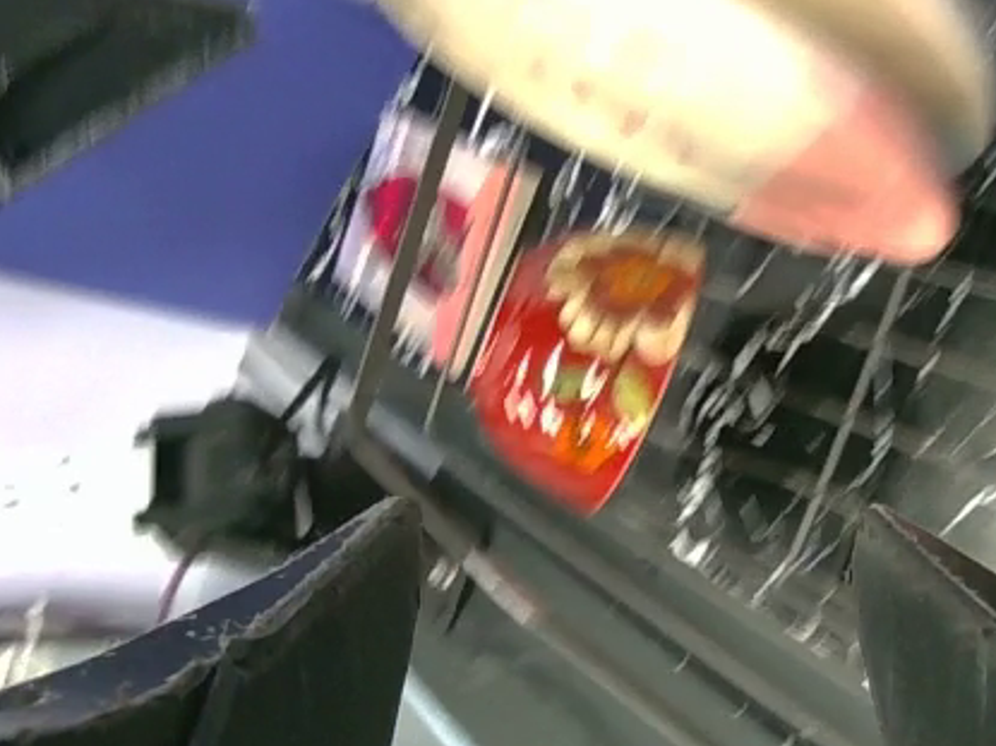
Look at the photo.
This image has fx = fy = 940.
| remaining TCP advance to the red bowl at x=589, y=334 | 148 mm |
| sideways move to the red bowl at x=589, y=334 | 15 mm left |
